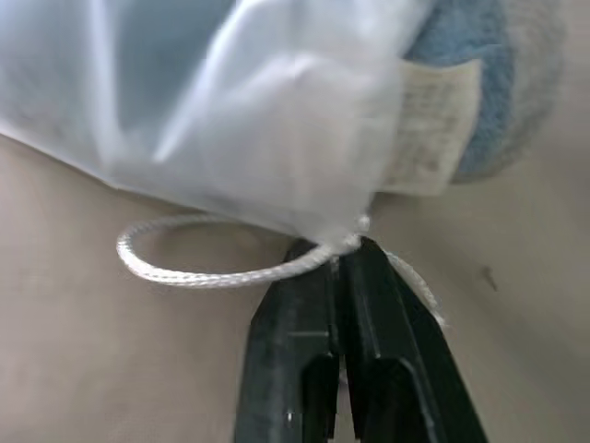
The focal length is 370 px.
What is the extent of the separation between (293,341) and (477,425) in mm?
30

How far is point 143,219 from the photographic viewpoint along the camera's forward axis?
95mm

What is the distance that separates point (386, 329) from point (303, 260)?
20mm

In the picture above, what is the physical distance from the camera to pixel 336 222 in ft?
0.245

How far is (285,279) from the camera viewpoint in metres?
0.069

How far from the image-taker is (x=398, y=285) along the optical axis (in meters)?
0.069

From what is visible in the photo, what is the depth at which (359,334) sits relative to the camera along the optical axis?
0.203 feet

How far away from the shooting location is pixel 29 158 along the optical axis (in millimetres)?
98

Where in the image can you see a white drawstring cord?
(183,276)

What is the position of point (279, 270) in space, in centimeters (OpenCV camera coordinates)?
(-0.3, 0.9, 7.0)

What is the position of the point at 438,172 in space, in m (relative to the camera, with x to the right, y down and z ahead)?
(0.035, -0.013, 0.090)

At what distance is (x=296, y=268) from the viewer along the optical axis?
2.75 inches

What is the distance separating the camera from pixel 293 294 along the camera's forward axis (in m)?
0.067
